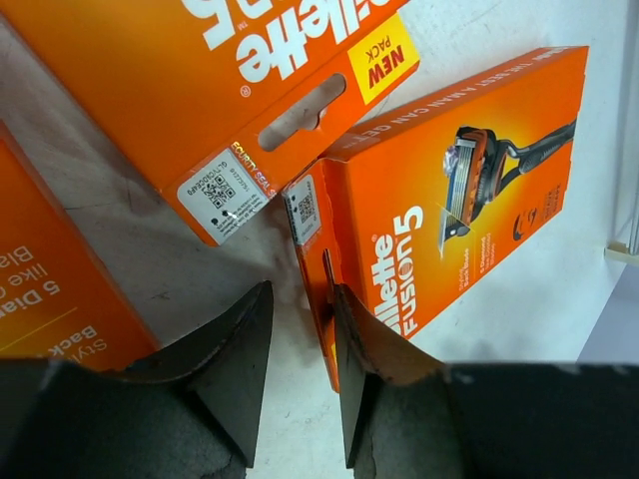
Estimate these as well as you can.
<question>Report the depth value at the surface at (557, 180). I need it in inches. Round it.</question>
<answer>9in</answer>
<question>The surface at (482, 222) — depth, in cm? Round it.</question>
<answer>19cm</answer>
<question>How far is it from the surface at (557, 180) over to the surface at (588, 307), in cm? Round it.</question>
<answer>34cm</answer>
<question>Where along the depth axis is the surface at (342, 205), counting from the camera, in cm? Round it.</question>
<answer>14cm</answer>
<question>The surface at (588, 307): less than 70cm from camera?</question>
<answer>yes</answer>
